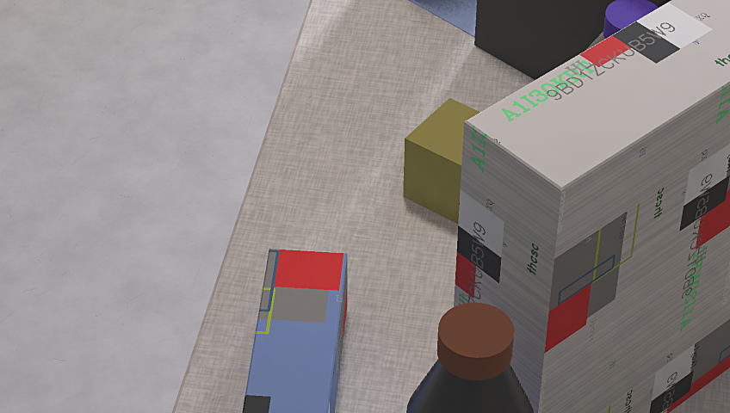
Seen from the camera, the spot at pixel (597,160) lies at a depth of 76.6 cm.
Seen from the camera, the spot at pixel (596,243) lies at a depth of 79.7 cm.
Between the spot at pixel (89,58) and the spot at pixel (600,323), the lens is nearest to the spot at pixel (600,323).
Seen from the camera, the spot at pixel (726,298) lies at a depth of 91.8 cm.
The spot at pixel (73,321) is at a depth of 213.4 cm.
